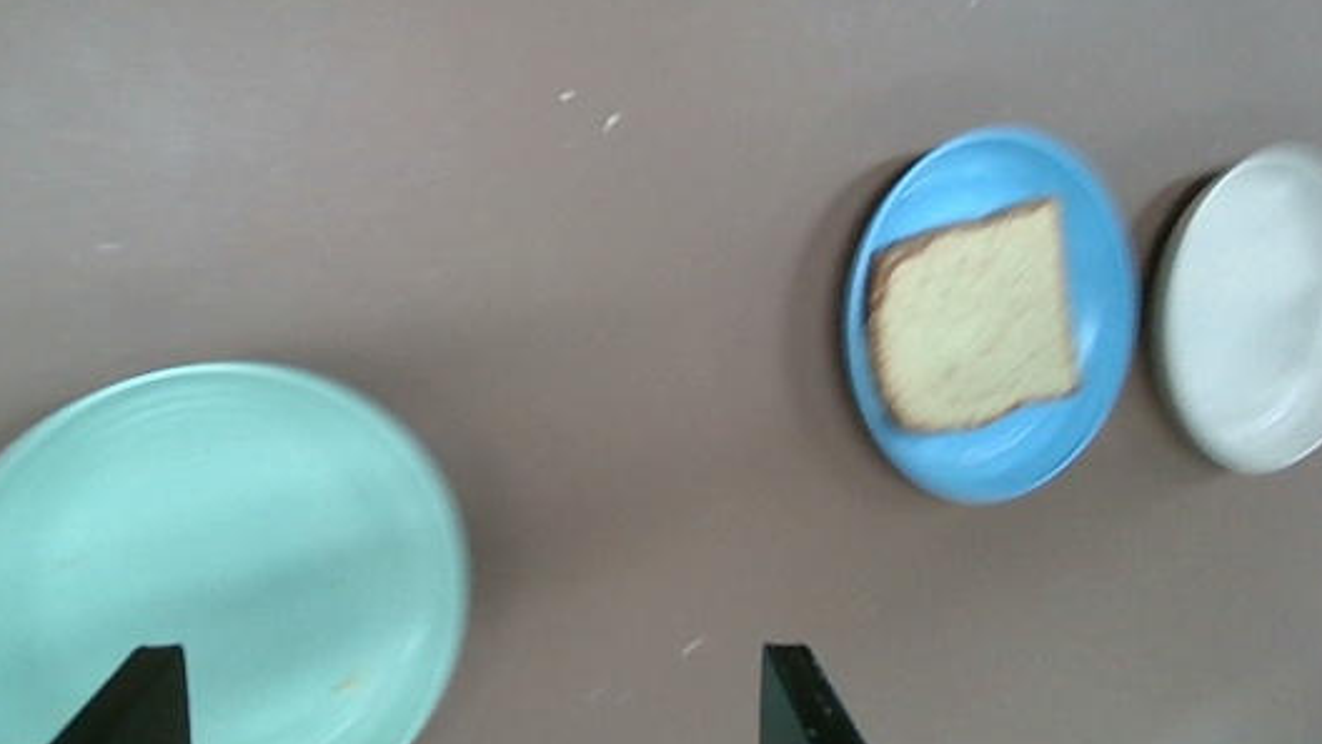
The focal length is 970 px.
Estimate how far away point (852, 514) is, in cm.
52.6
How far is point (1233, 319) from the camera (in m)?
0.652
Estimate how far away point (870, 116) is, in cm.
51.5
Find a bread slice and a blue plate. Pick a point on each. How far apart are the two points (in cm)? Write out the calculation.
Bread slice: at (967, 324), depth ≈ 50.9 cm
Blue plate: at (995, 169), depth ≈ 53.1 cm
Offset in the image plane ≈ 8.8 cm
Depth offset = 53.1 − 50.9 = 2.2 cm
Straight-line distance = √(offset in the image plane² + depth offset²) = √(8.8² + 2.2²) = 9.1 cm
